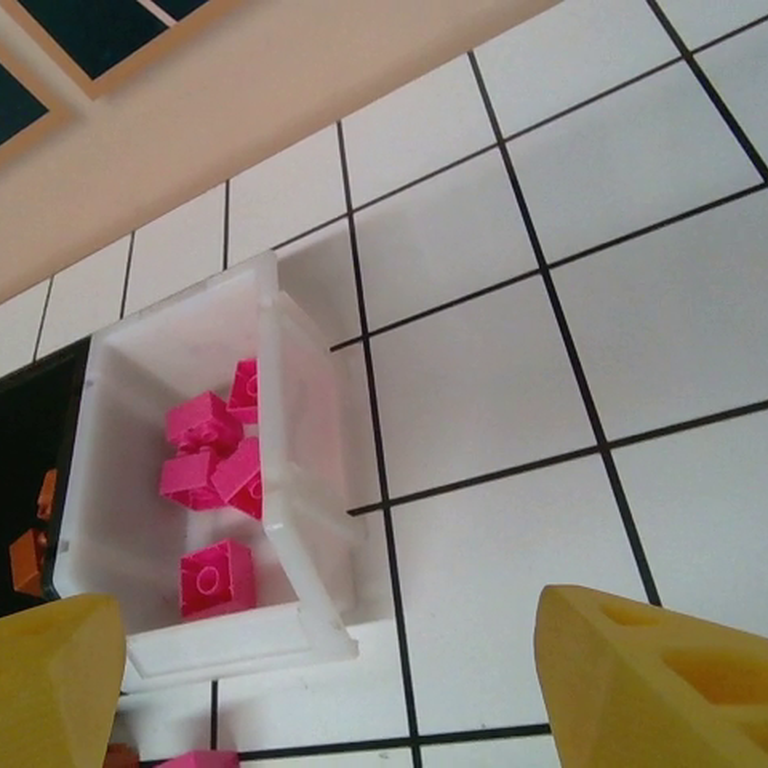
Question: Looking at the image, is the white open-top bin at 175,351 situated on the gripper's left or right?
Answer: left

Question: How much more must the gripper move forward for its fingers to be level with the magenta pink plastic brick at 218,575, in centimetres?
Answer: 16.3

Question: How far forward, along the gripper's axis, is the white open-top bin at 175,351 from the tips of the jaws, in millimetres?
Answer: 255

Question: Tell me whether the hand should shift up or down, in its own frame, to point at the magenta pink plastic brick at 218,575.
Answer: down

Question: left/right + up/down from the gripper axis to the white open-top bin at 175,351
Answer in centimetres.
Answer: 7.8 to the left, then 6.4 down

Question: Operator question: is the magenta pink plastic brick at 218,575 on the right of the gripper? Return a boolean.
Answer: False

